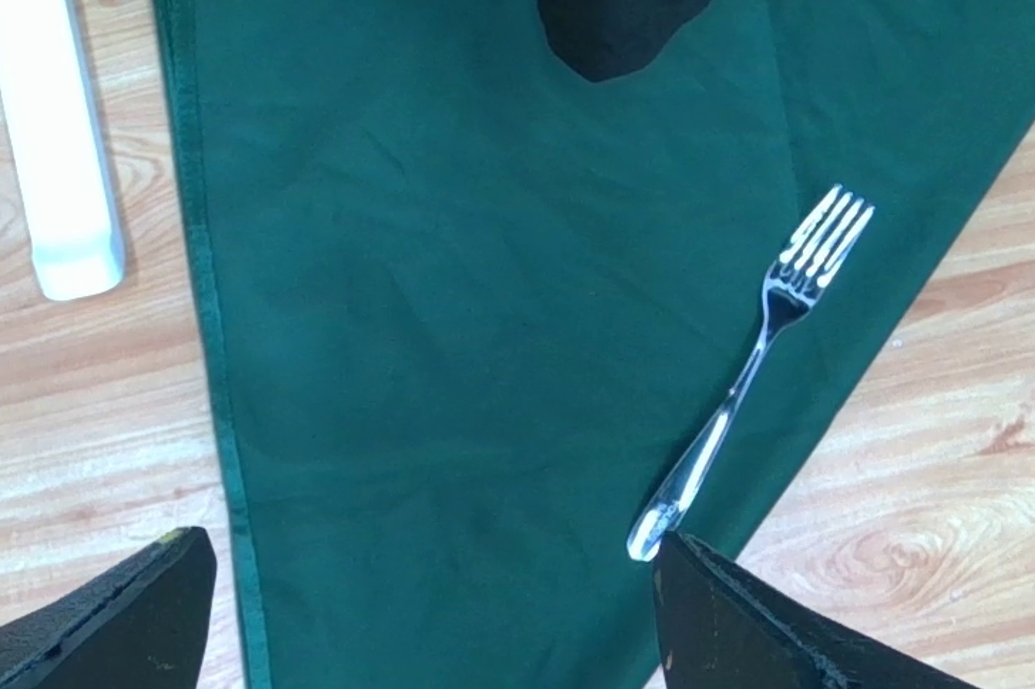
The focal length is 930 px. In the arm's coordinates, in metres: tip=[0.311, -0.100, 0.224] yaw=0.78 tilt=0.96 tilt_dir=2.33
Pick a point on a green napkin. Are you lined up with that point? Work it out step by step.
Green napkin: pixel (490, 231)
Going straight down, the gripper lands at: (417, 531)
Gap right in the picture: about 0.027 m
Gap up in the picture: about 0.120 m
Picture right, in the arm's axes = (cos(yaw), sin(yaw)) = (cos(0.78), sin(0.78)) = (0.711, 0.703)
Picture up, in the arm's axes = (-sin(yaw), cos(yaw)) = (-0.703, 0.711)
Move = gap right * picture right + gap up * picture up = 0.027 * (0.711, 0.703) + 0.120 * (-0.703, 0.711) = (-0.065, 0.104) m
Target = tip + move = (0.311, -0.100) + (-0.065, 0.104) = (0.246, 0.004) m
Length of the move = sqrt((-0.065)^2 + 0.104^2) = 0.123 m
Lined up (within 0.02 m)? 0.123 >= 0.02, so no
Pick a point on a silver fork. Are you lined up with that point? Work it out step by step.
Silver fork: pixel (800, 274)
Going straight down, the gripper lands at: (417, 531)
Gap right in the picture: about 0.154 m
Gap up in the picture: about 0.105 m
Picture right, in the arm's axes = (cos(yaw), sin(yaw)) = (cos(0.78), sin(0.78)) = (0.711, 0.703)
Picture up, in the arm's axes = (-sin(yaw), cos(yaw)) = (-0.703, 0.711)
Move = gap right * picture right + gap up * picture up = 0.154 * (0.711, 0.703) + 0.105 * (-0.703, 0.711) = (0.036, 0.183) m
Target = tip + move = (0.311, -0.100) + (0.036, 0.183) = (0.347, 0.083) m
Length of the move = sqrt(0.036^2 + 0.183^2) = 0.187 m
Lined up (within 0.02 m)? 0.187 >= 0.02, so no
